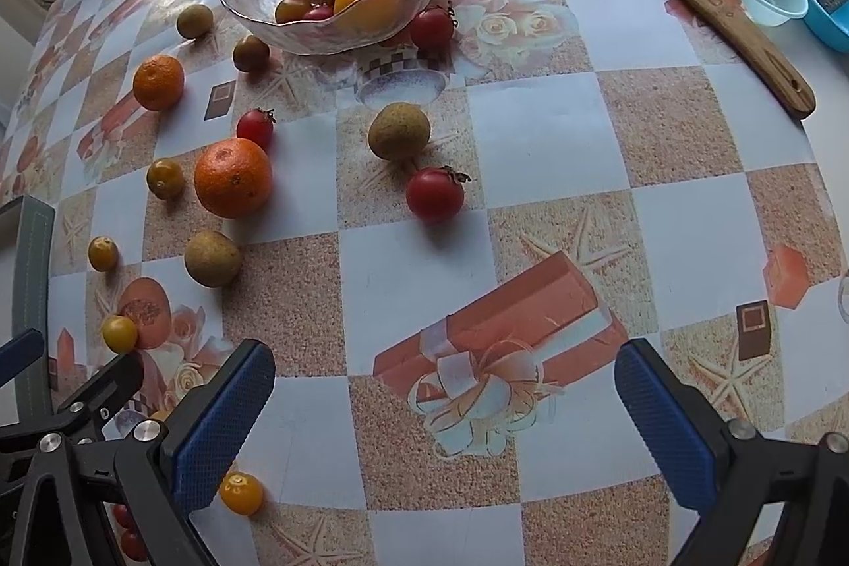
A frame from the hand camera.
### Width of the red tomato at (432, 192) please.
To fit around the red tomato at (432, 192), the fingers should spread 2.3 cm.

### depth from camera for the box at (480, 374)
Seen from the camera, the box at (480, 374) lies at a depth of 15.3 cm.

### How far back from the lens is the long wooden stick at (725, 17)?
Seen from the camera, the long wooden stick at (725, 17) lies at a depth of 16.8 cm.

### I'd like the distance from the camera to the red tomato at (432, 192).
The z-distance from the camera to the red tomato at (432, 192) is 15.6 cm.

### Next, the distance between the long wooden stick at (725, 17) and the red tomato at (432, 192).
The direct distance between the long wooden stick at (725, 17) and the red tomato at (432, 192) works out to 19.9 cm.

